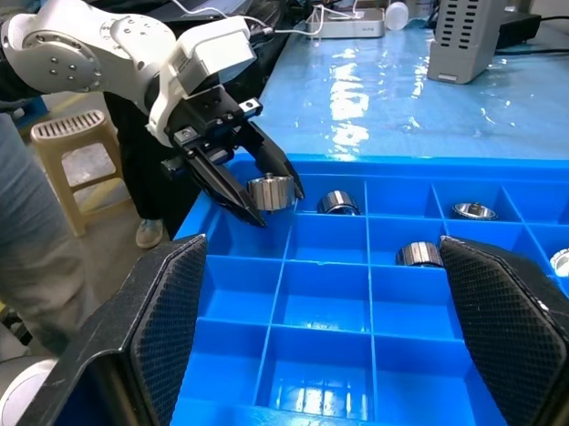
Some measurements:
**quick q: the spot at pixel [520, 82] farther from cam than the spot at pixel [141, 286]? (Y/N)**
Y.

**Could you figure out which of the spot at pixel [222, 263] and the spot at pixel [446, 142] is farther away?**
The spot at pixel [446, 142].

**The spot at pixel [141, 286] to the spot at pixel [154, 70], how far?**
~10.1 in.

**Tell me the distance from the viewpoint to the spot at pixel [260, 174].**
~12.2 in.

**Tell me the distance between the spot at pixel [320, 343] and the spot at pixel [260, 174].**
~6.3 in.

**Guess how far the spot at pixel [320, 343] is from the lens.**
~7.8 in.

